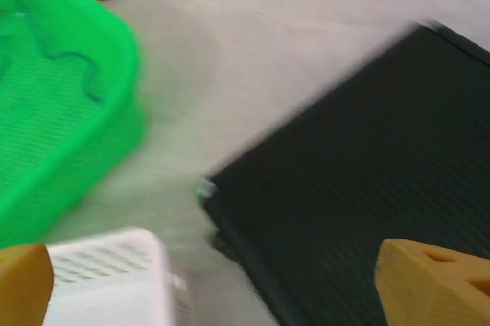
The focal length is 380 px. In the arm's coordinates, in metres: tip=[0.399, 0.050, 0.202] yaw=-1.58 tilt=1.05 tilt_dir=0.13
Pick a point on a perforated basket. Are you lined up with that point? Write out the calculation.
Perforated basket: pixel (23, 112)
Going straight down, the gripper lands at: (275, 316)
Gap right in the image ≈ -0.262 m
Gap up in the image ≈ 0.217 m
Image right, in the arm's axes = (cos(yaw), sin(yaw)) = (cos(-1.58), sin(-1.58)) = (-0.009, -1.000)
Image up, in the arm's axes = (-sin(yaw), cos(yaw)) = (1.000, -0.009)
Move = gap right × image right + gap up × image up = -0.262 × (-0.009, -1.000) + 0.217 × (1.000, -0.009) = (0.219, 0.260) m
Target = tip + move = (0.399, 0.050) + (0.219, 0.260) = (0.618, 0.310) m
Distance to move = √(0.219² + 0.260²) = 0.340 m
Lined up (within 0.02 m)? 0.340 ≥ 0.02, so no
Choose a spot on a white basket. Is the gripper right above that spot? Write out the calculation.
White basket: pixel (117, 299)
Going straight down, the gripper lands at: (275, 316)
Gap right in the image ≈ -0.125 m
Gap up in the image ≈ 0.022 m
Image right, in the arm's axes = (cos(yaw), sin(yaw)) = (cos(-1.58), sin(-1.58)) = (-0.009, -1.000)
Image up, in the arm's axes = (-sin(yaw), cos(yaw)) = (1.000, -0.009)
Move = gap right × image right + gap up × image up = -0.125 × (-0.009, -1.000) + 0.022 × (1.000, -0.009) = (0.023, 0.125) m
Target = tip + move = (0.399, 0.050) + (0.023, 0.125) = (0.422, 0.175) m
Distance to move = √(0.023² + 0.125²) = 0.127 m
Lined up (within 0.02 m)? 0.127 ≥ 0.02, so no
